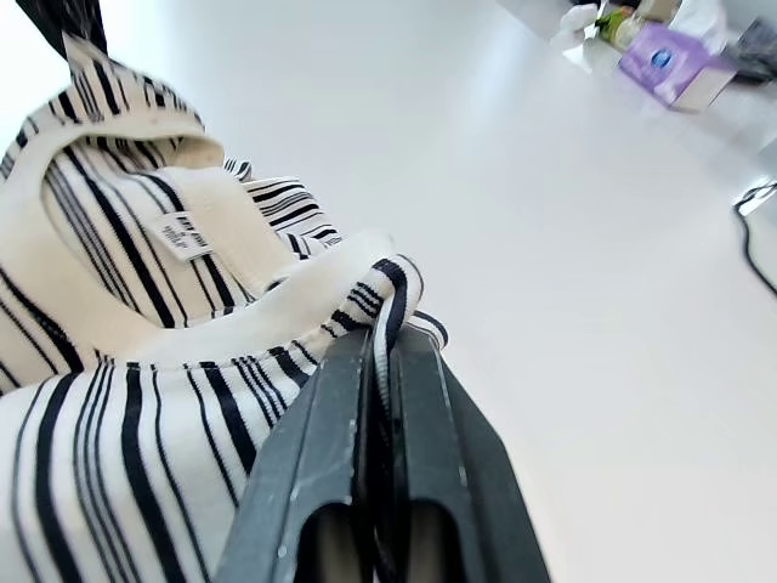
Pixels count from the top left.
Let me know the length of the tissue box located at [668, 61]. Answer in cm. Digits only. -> 15.3
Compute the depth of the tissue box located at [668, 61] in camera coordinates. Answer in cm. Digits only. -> 53.5
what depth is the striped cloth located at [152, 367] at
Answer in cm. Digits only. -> 10.6
